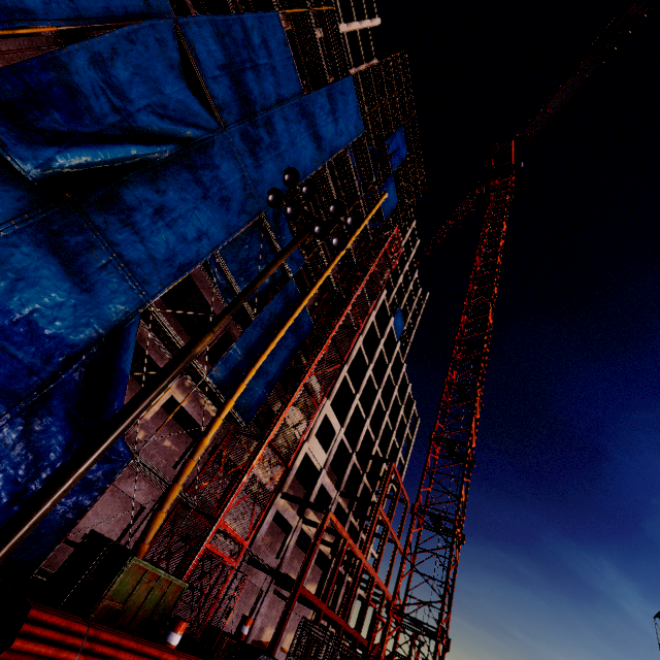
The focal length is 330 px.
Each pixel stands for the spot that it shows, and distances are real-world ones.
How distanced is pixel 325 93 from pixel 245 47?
763cm

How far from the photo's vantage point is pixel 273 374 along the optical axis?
61.3ft

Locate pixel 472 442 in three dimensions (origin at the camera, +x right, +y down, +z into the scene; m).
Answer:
(9.39, 7.42, 21.69)

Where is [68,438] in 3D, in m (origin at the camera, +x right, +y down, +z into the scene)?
(-8.08, 3.36, 10.20)

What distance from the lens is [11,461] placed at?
9133mm

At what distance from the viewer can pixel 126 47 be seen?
11227 millimetres

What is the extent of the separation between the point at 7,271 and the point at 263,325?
1032cm

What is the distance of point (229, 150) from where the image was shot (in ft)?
50.8

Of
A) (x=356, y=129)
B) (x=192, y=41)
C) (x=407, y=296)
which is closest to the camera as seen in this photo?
(x=192, y=41)

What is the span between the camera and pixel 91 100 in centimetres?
1039

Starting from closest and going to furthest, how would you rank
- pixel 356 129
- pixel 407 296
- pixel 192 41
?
pixel 192 41 → pixel 356 129 → pixel 407 296

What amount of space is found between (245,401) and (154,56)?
14.6m

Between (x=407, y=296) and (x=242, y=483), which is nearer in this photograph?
(x=242, y=483)

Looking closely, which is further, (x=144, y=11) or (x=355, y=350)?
(x=355, y=350)

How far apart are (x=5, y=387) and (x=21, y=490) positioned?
117 inches

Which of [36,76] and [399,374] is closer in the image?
[36,76]

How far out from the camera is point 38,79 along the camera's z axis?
9.19 metres

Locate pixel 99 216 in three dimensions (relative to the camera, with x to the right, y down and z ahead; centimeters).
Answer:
(-761, -376, 1090)

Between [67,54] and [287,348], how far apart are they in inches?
571

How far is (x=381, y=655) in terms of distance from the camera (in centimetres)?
1534

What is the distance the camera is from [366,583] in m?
30.5

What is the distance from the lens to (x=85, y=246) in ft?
34.7

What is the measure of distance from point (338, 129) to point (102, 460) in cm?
2446
